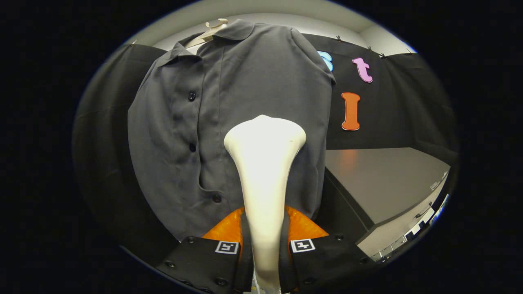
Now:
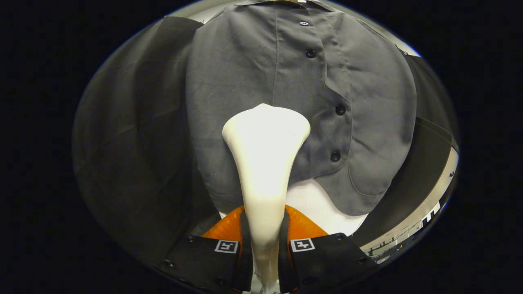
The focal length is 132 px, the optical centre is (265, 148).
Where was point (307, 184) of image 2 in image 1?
hidden
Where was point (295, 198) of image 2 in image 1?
hidden
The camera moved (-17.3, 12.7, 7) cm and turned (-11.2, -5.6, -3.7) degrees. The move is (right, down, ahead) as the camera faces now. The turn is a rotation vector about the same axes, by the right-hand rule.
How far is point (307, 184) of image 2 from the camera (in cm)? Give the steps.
Same point in image 1: hidden, so can't triangulate
Estimated depth ~ 20.5 cm
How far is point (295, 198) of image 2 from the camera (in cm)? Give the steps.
Same point in image 1: hidden, so can't triangulate
Estimated depth ~ 20.6 cm
